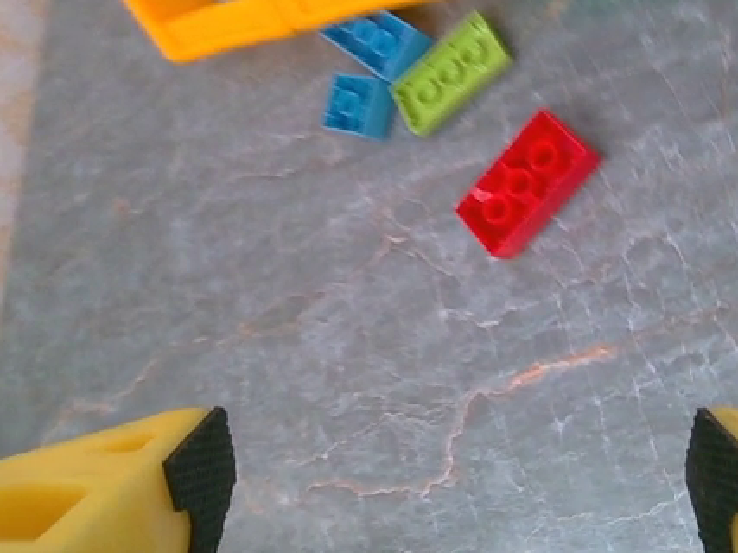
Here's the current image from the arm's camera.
If a printer prints this photo starting from its bottom edge, which of the red lego at <547, 163> or the lime green brick at <470, 59> gets printed first?
the red lego
Could the gripper sweep through the whole left half of the photo and hit the red lego at <547, 163>?
no
Turned upside down, would this picture show the red lego at <547, 163> on the gripper's right?
no
